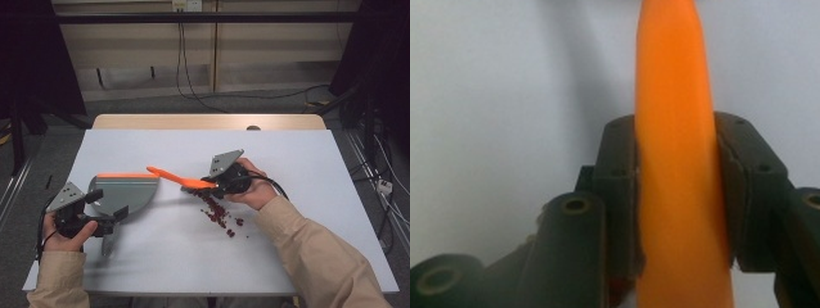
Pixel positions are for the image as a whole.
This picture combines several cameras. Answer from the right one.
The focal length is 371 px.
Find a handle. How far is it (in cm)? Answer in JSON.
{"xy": [676, 116], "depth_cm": 9.0}
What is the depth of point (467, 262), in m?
0.06
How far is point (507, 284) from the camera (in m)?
0.06
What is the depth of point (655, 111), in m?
0.09
